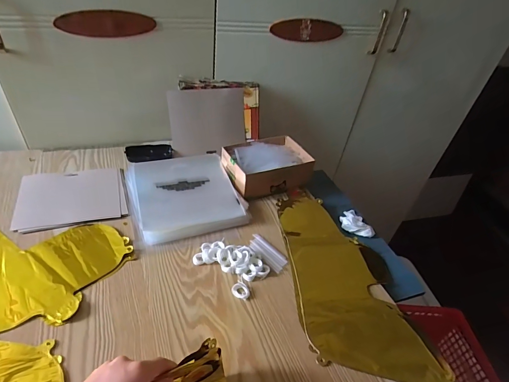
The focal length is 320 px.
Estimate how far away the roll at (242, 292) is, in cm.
52.2
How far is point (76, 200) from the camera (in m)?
0.651
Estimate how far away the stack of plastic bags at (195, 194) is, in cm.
67.8
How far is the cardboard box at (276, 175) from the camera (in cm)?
73.9
